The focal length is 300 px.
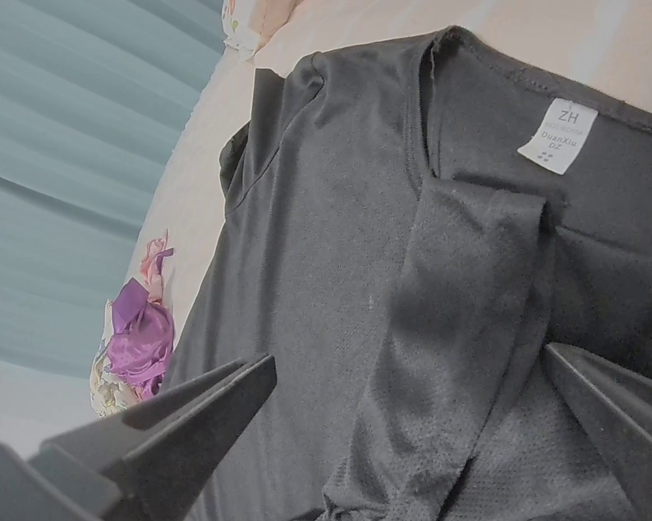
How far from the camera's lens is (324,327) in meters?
0.164

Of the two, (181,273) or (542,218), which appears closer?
(542,218)

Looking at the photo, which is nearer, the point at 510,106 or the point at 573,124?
the point at 573,124

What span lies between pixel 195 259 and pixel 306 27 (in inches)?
13.20

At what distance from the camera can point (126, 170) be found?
1368 mm

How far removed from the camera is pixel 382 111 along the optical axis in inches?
6.15

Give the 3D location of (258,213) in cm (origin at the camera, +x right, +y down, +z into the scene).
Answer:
(-5.8, -3.8, 25.1)

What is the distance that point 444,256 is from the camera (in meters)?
0.105

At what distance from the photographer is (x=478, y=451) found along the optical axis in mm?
84

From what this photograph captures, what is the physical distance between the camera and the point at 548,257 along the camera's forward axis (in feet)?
0.251

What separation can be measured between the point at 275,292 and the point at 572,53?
21.8 cm

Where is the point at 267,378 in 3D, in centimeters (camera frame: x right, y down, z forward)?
(-2.0, 4.0, 10.1)

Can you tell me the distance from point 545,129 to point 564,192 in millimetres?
29

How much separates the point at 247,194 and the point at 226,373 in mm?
212

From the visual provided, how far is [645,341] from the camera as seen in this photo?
0.051 meters

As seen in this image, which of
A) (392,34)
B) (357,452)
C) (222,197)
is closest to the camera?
(357,452)

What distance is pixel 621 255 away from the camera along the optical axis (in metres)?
0.058

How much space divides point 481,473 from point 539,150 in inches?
4.64

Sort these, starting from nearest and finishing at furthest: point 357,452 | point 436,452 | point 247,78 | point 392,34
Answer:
point 436,452, point 357,452, point 392,34, point 247,78

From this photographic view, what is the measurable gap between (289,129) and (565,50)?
0.660 ft

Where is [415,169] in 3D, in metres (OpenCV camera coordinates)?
(0.041, -0.042, 0.129)

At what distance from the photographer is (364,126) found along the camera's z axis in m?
0.168

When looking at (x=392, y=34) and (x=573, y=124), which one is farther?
(x=392, y=34)
